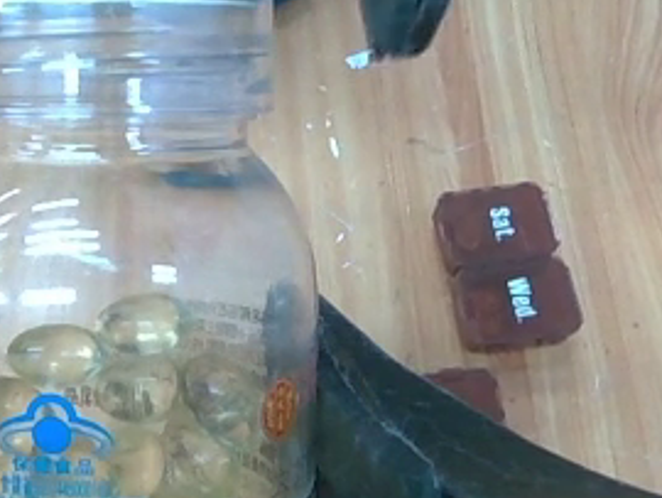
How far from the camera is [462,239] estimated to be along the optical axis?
35.5 centimetres

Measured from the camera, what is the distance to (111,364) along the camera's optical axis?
0.286 ft

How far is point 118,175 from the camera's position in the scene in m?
0.089

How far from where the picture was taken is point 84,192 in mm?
87

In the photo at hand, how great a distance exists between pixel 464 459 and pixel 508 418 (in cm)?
28.2

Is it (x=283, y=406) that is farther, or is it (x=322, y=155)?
(x=322, y=155)

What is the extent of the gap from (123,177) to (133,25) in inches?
0.57

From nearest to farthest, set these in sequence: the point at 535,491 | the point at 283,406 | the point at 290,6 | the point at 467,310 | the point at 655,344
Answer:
the point at 535,491, the point at 283,406, the point at 467,310, the point at 655,344, the point at 290,6

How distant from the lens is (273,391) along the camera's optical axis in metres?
0.098

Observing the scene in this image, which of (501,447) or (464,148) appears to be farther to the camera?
(464,148)

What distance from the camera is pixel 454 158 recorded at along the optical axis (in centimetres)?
39.0

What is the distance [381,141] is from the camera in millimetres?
389

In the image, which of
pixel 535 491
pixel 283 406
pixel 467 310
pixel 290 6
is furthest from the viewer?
pixel 290 6

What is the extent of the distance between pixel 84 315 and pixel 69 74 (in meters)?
0.023

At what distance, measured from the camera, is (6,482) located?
0.291 feet

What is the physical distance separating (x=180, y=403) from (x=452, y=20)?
34.5 cm

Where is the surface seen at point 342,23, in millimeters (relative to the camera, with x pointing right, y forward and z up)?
(4, 405, 95)

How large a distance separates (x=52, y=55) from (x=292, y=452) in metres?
0.048

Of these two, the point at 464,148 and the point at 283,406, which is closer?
the point at 283,406

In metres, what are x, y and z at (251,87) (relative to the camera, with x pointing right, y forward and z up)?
(-0.008, 0.096, 0.016)

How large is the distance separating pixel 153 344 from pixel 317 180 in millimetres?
295

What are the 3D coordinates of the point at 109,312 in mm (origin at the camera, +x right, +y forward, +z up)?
(-20, 87, -6)

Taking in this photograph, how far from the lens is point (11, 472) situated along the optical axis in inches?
3.48
